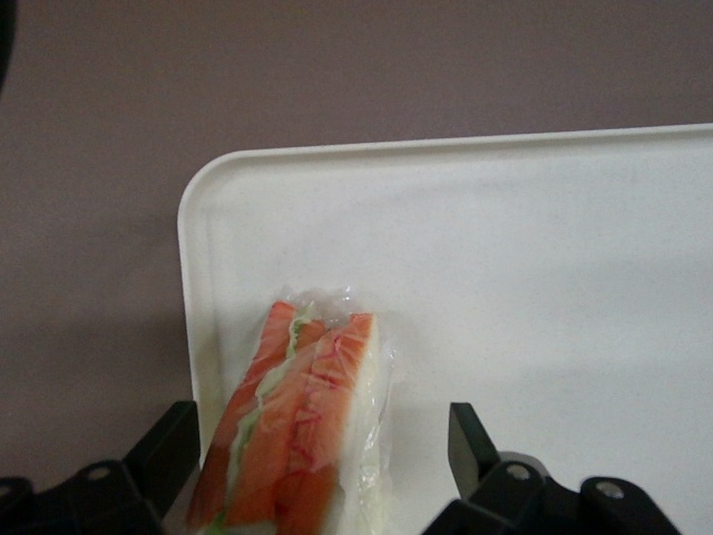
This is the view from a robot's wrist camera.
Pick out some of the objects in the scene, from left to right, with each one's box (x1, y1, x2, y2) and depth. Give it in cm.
- white tray: [178, 125, 713, 535]; 22.5 cm
- plastic wrapped sandwich: [187, 301, 391, 535]; 13.6 cm

